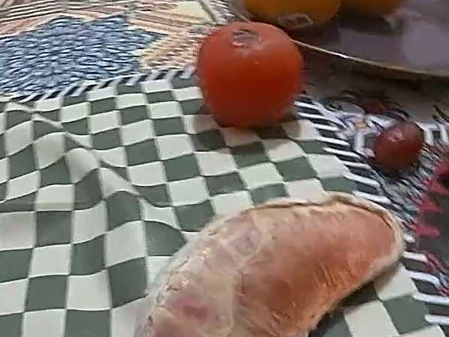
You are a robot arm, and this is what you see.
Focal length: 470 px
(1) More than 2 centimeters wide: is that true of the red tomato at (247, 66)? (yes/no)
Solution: yes
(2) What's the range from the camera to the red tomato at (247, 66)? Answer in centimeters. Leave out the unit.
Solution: 18.1
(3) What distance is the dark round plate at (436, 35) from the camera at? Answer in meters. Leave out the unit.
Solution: 0.280
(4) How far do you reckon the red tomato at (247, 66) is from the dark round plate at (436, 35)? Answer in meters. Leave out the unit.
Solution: 0.188
